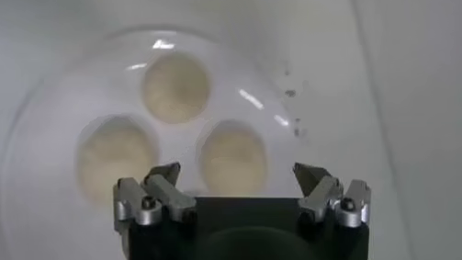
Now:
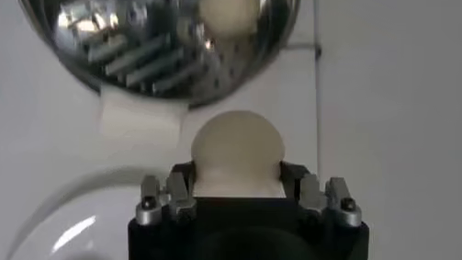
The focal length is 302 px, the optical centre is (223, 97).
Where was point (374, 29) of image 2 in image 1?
out of view
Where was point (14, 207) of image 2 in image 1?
[30, 30]
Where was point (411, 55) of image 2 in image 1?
out of view
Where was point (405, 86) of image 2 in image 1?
out of view
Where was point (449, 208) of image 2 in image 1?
out of view
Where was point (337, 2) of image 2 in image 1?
out of view
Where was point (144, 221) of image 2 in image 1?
on the gripper
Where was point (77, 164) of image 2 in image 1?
out of view
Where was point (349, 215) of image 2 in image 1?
on the gripper
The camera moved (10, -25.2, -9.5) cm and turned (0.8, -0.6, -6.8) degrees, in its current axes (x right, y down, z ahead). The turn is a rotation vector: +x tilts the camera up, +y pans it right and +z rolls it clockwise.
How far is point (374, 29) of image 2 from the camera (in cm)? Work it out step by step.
Same point in image 1: out of view, so can't triangulate
Estimated depth ≈ 64.2 cm
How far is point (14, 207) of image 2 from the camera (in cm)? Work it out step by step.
Same point in image 1: (30, 30)
Lens distortion: small
Without the rotation = (30, 30) rotated by (-0.8, 0.6, 6.8) degrees = (44, 13)
Parallax in y = 13 - 207 = -194 px
Pixels from centre = 13 - 97 = -84 px
Depth = (focal length * move down - pixels from centre * move ahead) / parallax = (302 * (-25.2) - (-84) * (-9.5)) / (-194) = (-7610.4 - 798) / (-194) = -8408.4 / (-194) = 43.3 cm
